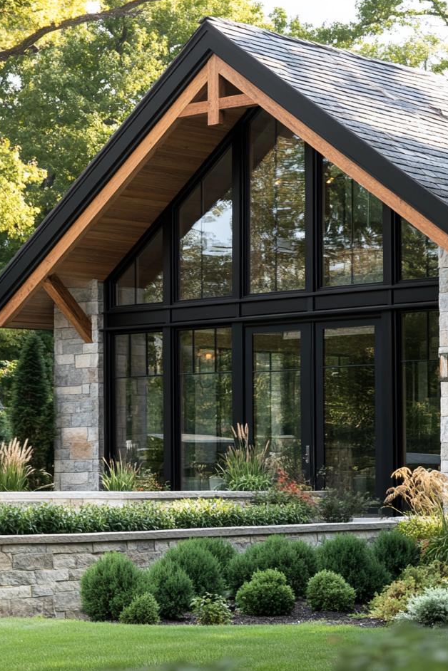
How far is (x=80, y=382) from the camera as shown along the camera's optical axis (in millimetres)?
17943

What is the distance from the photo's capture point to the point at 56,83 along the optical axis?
99.4ft

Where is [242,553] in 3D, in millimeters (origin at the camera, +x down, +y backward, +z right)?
(1916, -10813, 160)

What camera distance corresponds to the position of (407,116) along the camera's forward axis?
51.8 feet

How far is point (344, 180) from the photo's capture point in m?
15.4

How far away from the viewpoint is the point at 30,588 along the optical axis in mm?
9907

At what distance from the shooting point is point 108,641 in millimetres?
7632

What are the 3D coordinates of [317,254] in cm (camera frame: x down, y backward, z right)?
(-103, -1559, 118)

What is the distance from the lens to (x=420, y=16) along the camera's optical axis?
35.3 meters

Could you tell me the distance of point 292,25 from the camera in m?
33.7

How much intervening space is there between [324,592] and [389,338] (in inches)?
214

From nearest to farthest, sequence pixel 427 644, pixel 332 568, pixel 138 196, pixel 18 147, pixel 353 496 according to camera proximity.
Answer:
1. pixel 427 644
2. pixel 332 568
3. pixel 353 496
4. pixel 138 196
5. pixel 18 147

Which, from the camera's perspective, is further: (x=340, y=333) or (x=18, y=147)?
(x=18, y=147)

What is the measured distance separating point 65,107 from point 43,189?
2523 millimetres

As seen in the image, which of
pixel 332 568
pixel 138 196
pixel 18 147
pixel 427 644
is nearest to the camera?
pixel 427 644

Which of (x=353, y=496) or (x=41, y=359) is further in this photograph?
(x=41, y=359)

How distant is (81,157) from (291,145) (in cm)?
1449

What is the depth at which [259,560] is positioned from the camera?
34.1ft

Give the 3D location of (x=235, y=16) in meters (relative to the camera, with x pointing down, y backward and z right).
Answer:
(-7.92, -30.36, 0.29)

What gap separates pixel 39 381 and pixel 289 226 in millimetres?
4661

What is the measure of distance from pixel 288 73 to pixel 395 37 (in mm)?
20949

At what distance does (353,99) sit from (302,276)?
91.7 inches

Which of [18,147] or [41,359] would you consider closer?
[41,359]
